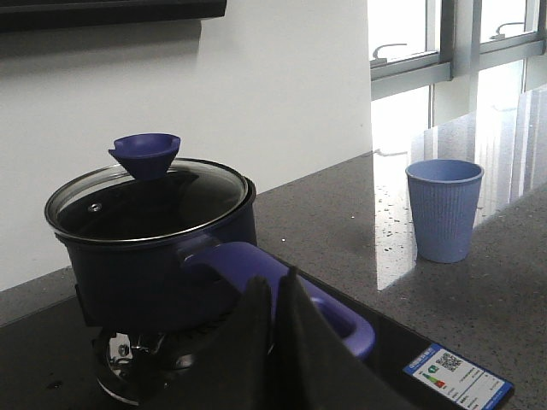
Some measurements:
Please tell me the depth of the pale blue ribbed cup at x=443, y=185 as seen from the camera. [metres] 0.451 metres from the camera.
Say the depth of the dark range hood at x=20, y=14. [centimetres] The dark range hood at x=20, y=14 sits about 44.1 centimetres away.
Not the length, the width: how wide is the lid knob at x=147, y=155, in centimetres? It's about 4.7 centimetres across.
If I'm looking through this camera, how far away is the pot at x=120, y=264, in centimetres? Looks like 30.0 centimetres.
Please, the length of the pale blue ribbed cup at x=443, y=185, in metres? Roughly 0.123 metres at its longest.
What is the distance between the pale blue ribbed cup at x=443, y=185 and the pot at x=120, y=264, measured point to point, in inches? Around 13.0 inches.
